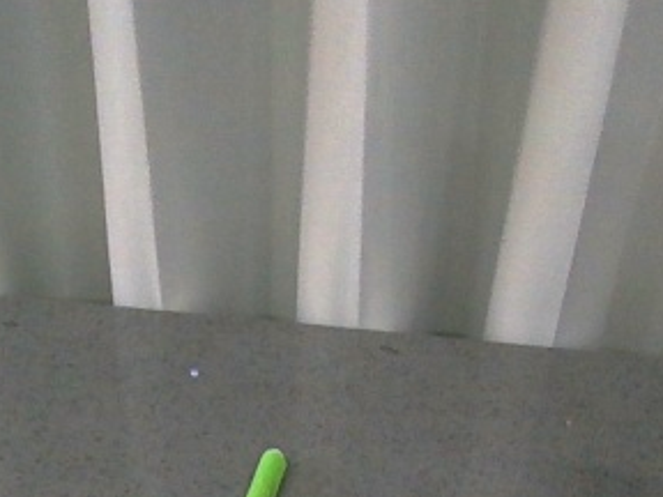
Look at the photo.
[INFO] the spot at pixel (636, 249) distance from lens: 68.6 centimeters
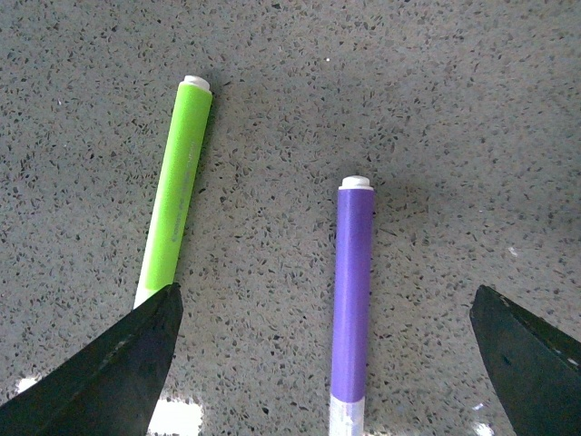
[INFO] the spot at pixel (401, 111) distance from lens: 16.8 centimeters
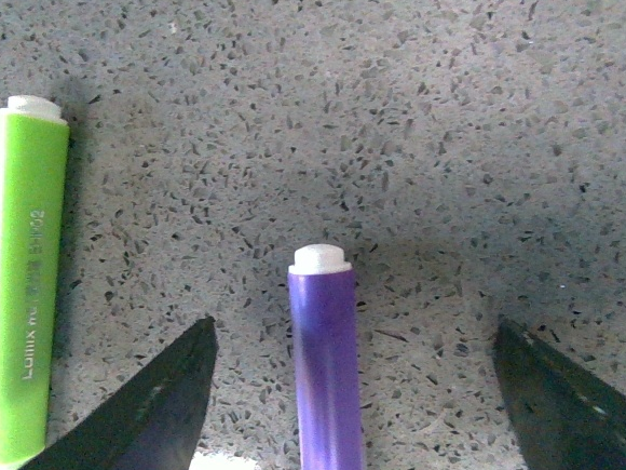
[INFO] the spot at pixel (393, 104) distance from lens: 11.0 centimeters
